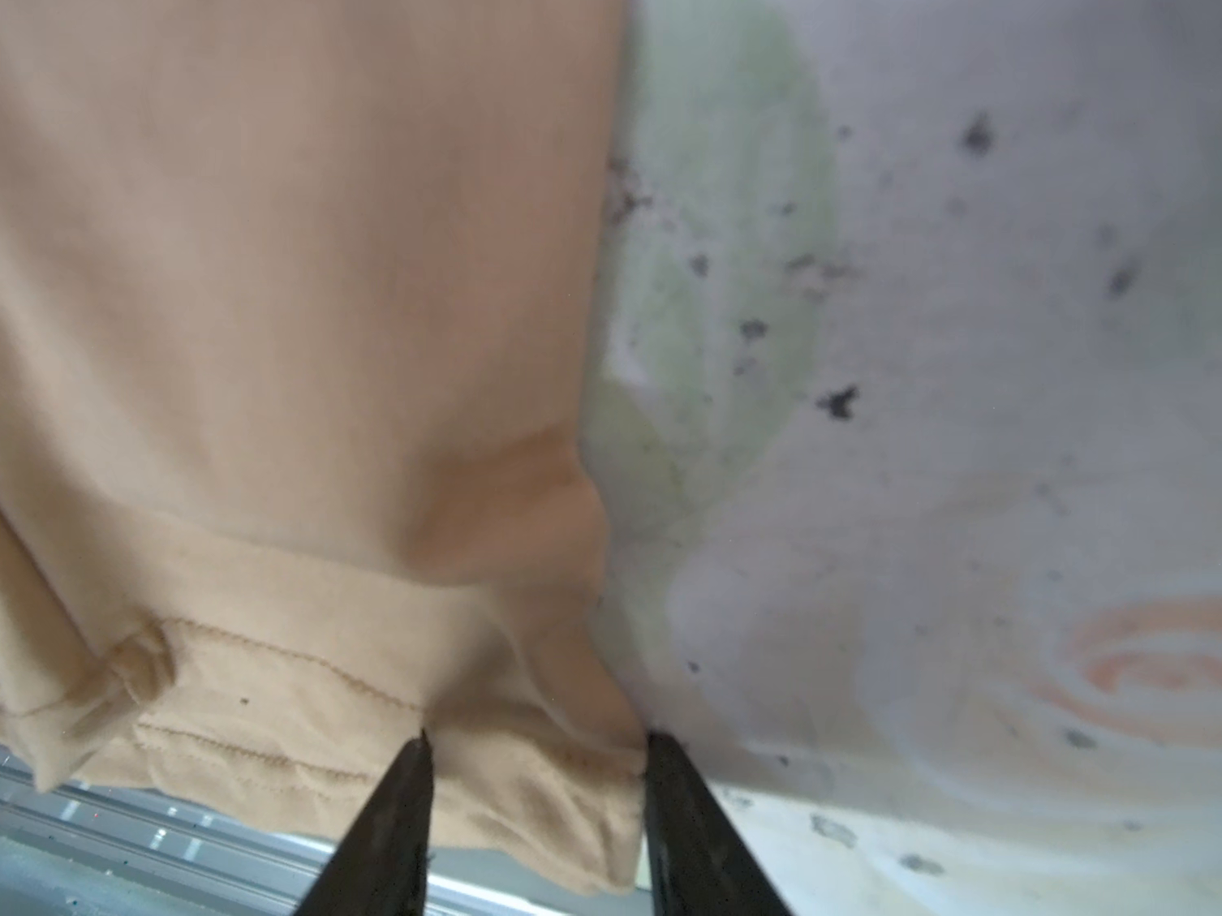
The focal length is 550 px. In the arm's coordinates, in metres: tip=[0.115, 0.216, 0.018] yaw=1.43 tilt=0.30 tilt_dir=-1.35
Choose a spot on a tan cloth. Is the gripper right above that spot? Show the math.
Tan cloth: at (196, 280)
Where the gripper would land: (535, 756)
Gap right in the picture: about -0.038 m
Gap up in the picture: about 0.076 m
Picture right, in the arm's axes = (cos(yaw), sin(yaw)) = (cos(1.43), sin(1.43)) = (0.140, 0.990)
Picture up, in the arm's axes = (-sin(yaw), cos(yaw)) = (-0.990, 0.140)
Move = gap right * picture right + gap up * picture up = -0.038 * (0.140, 0.990) + 0.076 * (-0.990, 0.140) = (-0.081, -0.027) m
Target = tip + move = (0.115, 0.216) + (-0.081, -0.027) = (0.034, 0.189) m
Length of the move = sqrt((-0.081)^2 + (-0.027)^2) = 0.085 m
Lined up (within 0.02 m)? 0.085 >= 0.02, so no
